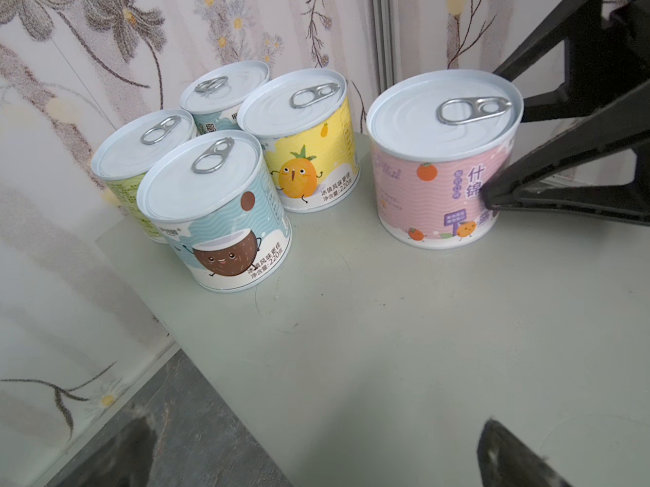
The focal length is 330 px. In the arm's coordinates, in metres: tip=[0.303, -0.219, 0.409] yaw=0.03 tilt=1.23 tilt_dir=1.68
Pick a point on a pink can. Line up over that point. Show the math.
Pink can: pixel (445, 120)
Where the gripper would land: (343, 474)
Offset right in the image ≈ 0.071 m
Offset up in the image ≈ 0.124 m
Image right, in the arm's axes = (cos(yaw), sin(yaw)) = (cos(0.03), sin(0.03)) = (1.000, 0.030)
Image up, in the arm's axes = (-sin(yaw), cos(yaw)) = (-0.030, 1.000)
Move = offset right × image right + offset up × image up = 0.071 × (1.000, 0.030) + 0.124 × (-0.030, 1.000) = (0.067, 0.126) m
Target = tip + move = (0.303, -0.219) + (0.067, 0.126) = (0.370, -0.093) m
Length of the move = √(0.067² + 0.126²) = 0.143 m
Already lined up (within 0.02 m)? 0.143 ≥ 0.02, so no
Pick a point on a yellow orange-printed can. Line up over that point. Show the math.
Yellow orange-printed can: pixel (295, 112)
Where the gripper would land: (343, 474)
Offset right in the image ≈ -0.007 m
Offset up in the image ≈ 0.172 m
Image right, in the arm's axes = (cos(yaw), sin(yaw)) = (cos(0.03), sin(0.03)) = (1.000, 0.030)
Image up, in the arm's axes = (-sin(yaw), cos(yaw)) = (-0.030, 1.000)
Move = offset right × image right + offset up × image up = -0.007 × (1.000, 0.030) + 0.172 × (-0.030, 1.000) = (-0.012, 0.172) m
Target = tip + move = (0.303, -0.219) + (-0.012, 0.172) = (0.291, -0.047) m
Length of the move = √((-0.012)² + 0.172²) = 0.172 m
Already lined up (within 0.02 m)? 0.172 ≥ 0.02, so no
